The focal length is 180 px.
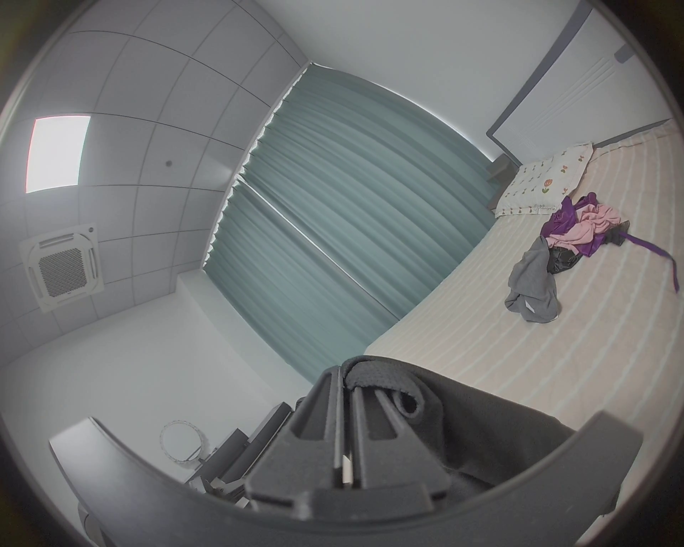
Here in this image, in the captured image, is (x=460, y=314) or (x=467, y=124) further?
(x=467, y=124)

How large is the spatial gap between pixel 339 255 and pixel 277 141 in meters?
1.497

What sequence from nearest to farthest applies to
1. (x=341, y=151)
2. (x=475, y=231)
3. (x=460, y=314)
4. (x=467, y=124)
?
1. (x=460, y=314)
2. (x=467, y=124)
3. (x=475, y=231)
4. (x=341, y=151)

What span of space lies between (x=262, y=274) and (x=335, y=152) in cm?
163.7

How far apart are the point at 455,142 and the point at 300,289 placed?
2155mm

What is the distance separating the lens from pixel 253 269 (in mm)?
2253

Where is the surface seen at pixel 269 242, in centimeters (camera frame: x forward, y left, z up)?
(207.8, 85.4, 37.2)

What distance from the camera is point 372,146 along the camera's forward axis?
1.495 m

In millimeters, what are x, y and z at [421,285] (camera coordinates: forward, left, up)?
(1654, -750, -105)

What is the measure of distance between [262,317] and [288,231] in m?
1.259

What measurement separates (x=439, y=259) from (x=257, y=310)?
2295 millimetres

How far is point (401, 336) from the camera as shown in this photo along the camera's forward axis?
1180mm

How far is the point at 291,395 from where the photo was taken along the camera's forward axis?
212.3cm

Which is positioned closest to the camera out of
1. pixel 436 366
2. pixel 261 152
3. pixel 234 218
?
pixel 436 366

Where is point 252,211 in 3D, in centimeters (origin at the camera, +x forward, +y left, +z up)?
(206.1, 109.6, 76.5)

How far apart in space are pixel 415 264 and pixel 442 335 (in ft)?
3.121

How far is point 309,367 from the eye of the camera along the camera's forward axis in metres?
2.353

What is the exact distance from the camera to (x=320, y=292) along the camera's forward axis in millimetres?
2010

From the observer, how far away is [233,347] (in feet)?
6.982

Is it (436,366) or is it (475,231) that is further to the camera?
(475,231)

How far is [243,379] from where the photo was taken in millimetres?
2119

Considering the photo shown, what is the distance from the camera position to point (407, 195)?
1.512m
